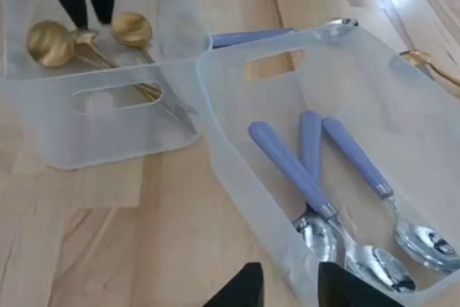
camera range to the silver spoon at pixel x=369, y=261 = 10 inches
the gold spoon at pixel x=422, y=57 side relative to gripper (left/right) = Right
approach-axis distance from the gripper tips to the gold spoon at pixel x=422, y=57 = 15 inches
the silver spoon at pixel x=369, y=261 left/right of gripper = Right
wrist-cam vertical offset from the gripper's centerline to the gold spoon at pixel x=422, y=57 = Up: 2 inches
